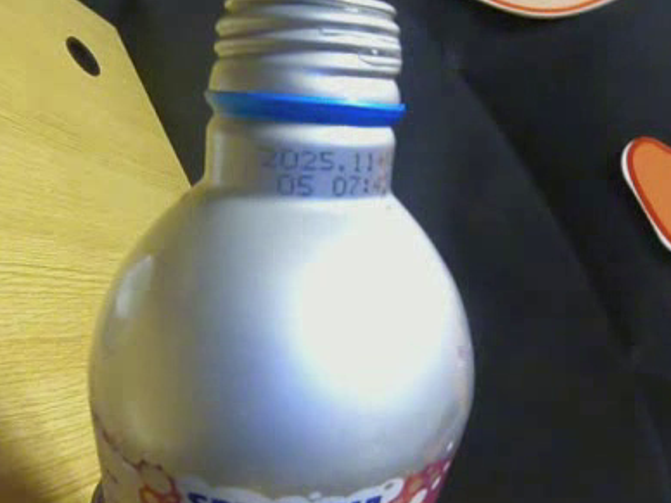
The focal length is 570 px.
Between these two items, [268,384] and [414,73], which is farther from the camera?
[414,73]

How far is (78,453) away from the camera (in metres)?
0.224

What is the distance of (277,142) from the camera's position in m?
0.076

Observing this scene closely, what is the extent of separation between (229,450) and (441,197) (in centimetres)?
41.1

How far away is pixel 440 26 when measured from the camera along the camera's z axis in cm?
46.3

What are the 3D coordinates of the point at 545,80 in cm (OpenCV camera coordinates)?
(18.4, -16.5, 43.1)

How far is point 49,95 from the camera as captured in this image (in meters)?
0.384

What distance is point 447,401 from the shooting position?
0.080 meters

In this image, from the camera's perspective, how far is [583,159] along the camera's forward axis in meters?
0.418

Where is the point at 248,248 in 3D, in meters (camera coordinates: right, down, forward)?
(-0.012, -0.001, 0.075)

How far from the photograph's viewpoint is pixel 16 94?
0.344 metres

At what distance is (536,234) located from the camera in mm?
427

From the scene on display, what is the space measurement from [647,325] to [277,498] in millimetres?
412

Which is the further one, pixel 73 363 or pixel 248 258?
pixel 73 363

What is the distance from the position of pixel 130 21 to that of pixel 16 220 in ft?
1.293

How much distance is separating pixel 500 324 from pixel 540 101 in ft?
0.698

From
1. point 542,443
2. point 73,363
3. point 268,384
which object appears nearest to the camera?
point 268,384
